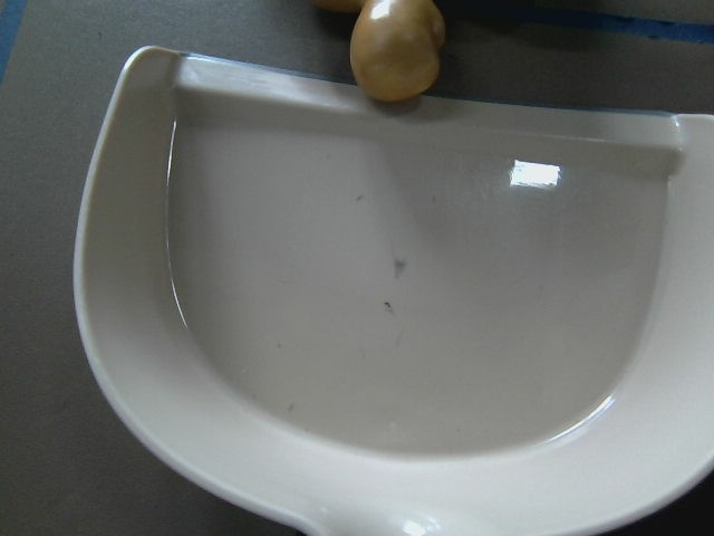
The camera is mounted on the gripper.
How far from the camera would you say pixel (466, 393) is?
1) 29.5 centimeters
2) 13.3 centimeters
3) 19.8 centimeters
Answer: 3)
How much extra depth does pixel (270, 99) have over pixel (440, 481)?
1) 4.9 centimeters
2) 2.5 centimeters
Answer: 1)
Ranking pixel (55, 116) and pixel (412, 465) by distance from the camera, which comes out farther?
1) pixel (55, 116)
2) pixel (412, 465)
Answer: 1)
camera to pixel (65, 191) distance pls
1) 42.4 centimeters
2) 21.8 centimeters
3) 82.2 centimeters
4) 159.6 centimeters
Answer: 2)
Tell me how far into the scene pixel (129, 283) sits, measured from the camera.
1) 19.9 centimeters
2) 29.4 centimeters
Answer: 1)
